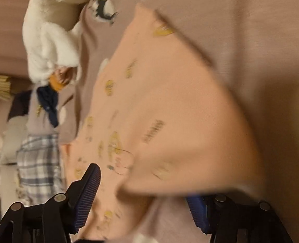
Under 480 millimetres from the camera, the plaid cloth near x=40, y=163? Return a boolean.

false

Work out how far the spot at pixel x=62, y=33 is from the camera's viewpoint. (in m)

The z-distance from the camera to the spot at pixel x=62, y=33 is 0.345 metres.

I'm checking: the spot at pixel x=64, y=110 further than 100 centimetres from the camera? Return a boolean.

false

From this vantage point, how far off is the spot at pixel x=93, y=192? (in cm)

The spot at pixel x=93, y=192 sits 9.8 centimetres from the camera.

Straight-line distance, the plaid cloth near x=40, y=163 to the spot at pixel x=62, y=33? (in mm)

The direct distance between the plaid cloth near x=40, y=163 and the spot at pixel x=62, y=33 works out to 668 millimetres.

